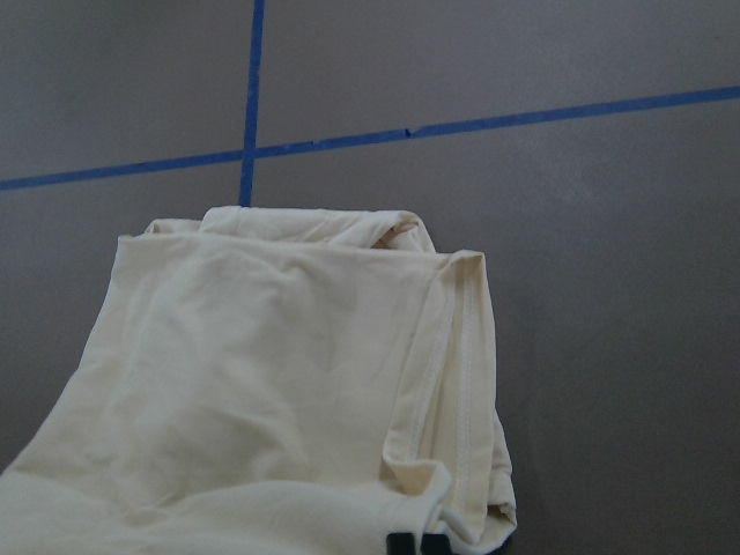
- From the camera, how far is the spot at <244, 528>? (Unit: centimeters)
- That's 28.2 cm.
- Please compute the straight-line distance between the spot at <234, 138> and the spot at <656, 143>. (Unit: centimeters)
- That's roughly 31.6 cm.
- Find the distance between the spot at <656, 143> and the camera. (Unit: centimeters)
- The camera is 36.9 cm from the spot at <656, 143>.
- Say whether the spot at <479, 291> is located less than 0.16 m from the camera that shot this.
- no
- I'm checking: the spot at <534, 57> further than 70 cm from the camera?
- no
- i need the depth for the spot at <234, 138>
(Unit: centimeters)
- I'd say 43.5 cm.
